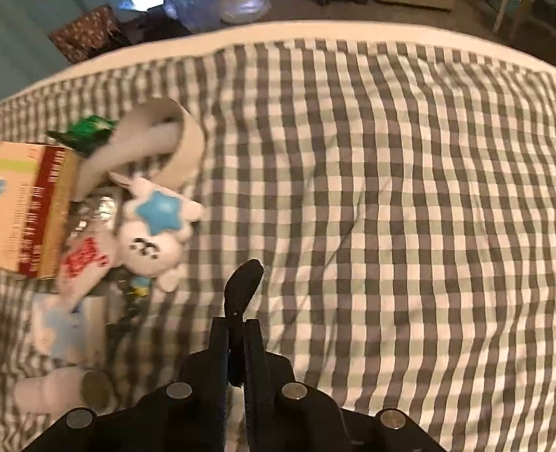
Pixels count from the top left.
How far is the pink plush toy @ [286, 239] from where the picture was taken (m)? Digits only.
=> not in the image
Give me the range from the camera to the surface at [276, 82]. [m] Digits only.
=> 0.23
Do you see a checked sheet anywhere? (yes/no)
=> yes
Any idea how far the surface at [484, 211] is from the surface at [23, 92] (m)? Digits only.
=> 0.54
